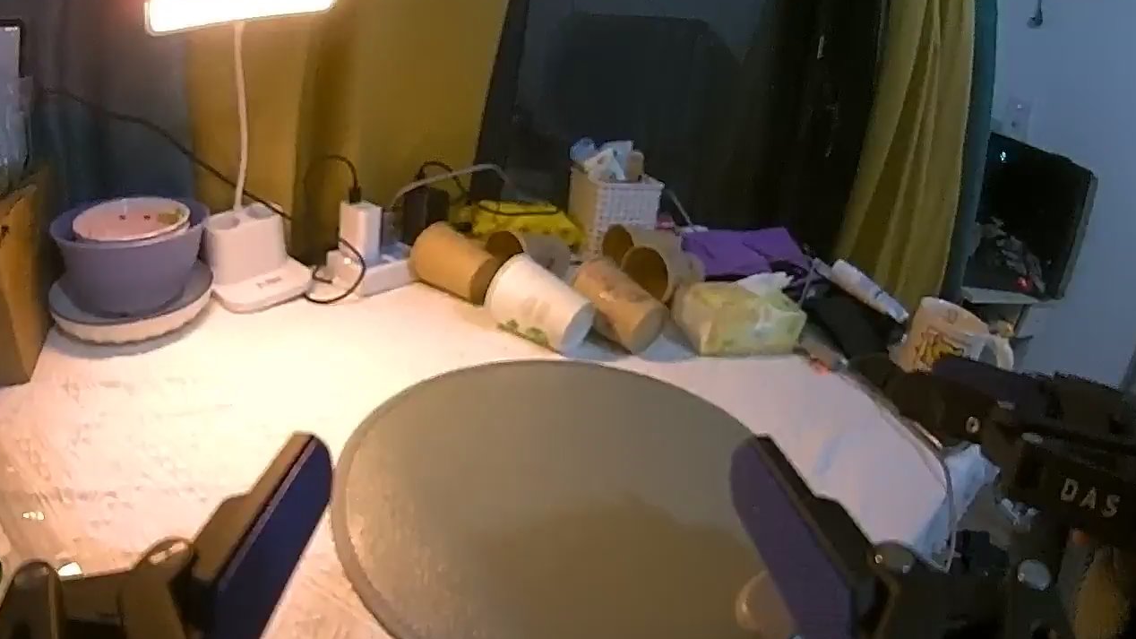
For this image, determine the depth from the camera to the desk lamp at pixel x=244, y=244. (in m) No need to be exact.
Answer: 0.50 metres
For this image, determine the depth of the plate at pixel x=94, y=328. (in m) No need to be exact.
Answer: 0.35 metres
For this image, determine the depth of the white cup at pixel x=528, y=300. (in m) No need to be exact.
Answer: 0.49 metres
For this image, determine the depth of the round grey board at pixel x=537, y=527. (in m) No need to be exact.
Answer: 0.30 metres
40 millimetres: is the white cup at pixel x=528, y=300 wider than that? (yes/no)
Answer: yes
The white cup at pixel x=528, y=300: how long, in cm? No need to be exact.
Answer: 10 centimetres
